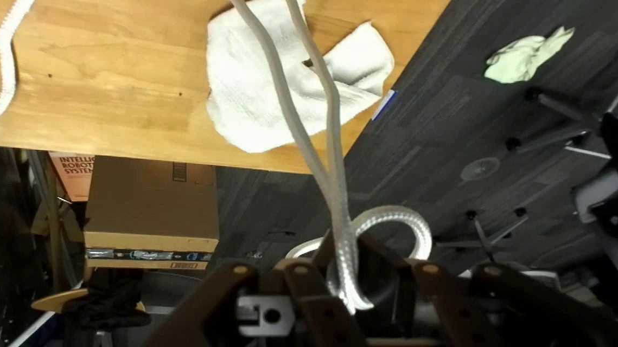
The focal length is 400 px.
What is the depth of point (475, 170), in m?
2.393
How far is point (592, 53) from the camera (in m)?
1.750
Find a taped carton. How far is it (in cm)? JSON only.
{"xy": [151, 200], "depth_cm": 105.5}
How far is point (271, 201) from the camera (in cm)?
238.0
